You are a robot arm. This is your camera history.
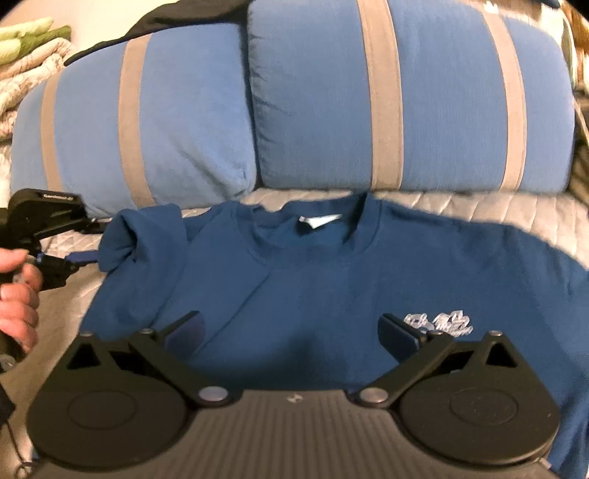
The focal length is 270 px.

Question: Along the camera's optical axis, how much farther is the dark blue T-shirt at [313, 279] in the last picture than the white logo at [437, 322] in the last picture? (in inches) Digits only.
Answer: 2.2

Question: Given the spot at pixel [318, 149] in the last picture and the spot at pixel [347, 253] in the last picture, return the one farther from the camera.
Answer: spot at pixel [318, 149] in the last picture

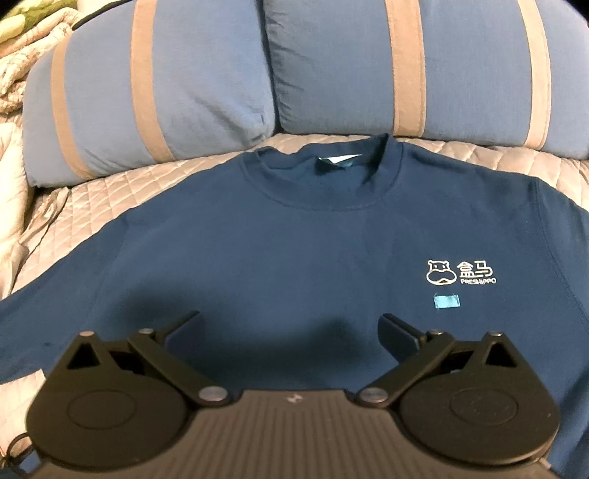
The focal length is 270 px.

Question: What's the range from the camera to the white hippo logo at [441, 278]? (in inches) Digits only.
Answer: 7.4

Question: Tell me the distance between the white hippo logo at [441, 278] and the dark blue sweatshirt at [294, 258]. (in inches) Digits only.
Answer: 4.7

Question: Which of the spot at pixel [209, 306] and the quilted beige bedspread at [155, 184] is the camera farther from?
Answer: quilted beige bedspread at [155, 184]

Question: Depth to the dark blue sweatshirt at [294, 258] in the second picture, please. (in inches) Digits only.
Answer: 8.7

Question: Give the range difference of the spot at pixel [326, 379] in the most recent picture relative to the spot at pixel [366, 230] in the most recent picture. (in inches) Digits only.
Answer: -3.1

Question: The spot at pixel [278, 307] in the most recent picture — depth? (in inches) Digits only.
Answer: 7.6

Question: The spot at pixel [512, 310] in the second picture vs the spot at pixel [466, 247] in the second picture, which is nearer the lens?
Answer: spot at pixel [512, 310] in the second picture

